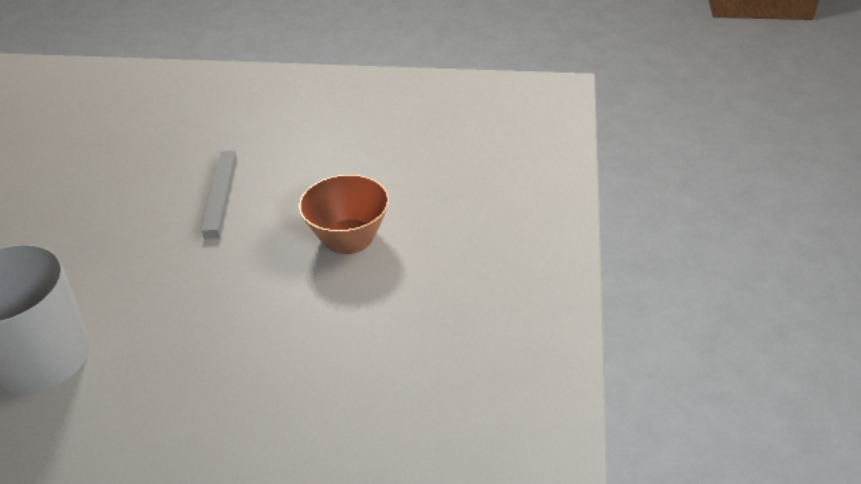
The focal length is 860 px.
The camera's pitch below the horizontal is 42°.
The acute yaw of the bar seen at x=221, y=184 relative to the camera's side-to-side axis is 88°.
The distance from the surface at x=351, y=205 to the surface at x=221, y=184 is 172 mm.
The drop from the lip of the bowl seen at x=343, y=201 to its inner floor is 50 mm.
